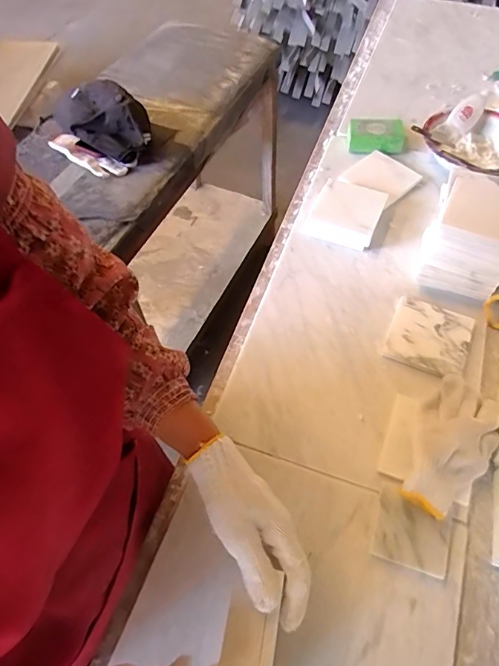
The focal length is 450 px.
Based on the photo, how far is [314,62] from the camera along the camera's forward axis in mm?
2141

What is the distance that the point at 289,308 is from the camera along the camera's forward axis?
25.67 inches

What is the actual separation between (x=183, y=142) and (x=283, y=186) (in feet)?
3.334

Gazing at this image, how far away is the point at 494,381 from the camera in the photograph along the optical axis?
57.8cm

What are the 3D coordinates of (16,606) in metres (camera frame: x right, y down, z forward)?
(-0.127, 0.149, 0.245)

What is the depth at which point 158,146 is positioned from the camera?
3.221 feet

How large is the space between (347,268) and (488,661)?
0.488 m

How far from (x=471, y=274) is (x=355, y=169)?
0.311 metres

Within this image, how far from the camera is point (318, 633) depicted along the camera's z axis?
0.441 metres

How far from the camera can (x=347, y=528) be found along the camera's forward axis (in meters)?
0.493

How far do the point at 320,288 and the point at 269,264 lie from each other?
3.93 inches

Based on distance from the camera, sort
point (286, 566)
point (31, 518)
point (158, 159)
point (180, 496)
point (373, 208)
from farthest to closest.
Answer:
point (158, 159) > point (373, 208) > point (180, 496) > point (286, 566) > point (31, 518)

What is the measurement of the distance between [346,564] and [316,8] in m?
2.265

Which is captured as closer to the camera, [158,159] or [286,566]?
[286,566]

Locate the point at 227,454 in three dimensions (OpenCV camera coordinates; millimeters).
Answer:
(-19, 108, 398)

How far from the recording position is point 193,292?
1501mm

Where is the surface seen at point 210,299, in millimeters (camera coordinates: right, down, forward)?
(-128, -108, 1471)

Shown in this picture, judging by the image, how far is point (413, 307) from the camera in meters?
0.627

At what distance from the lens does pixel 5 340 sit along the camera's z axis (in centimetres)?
23.0

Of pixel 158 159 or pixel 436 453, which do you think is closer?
pixel 436 453

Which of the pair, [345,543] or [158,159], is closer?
[345,543]

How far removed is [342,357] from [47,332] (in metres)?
0.421

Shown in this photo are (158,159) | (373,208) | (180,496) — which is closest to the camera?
(180,496)
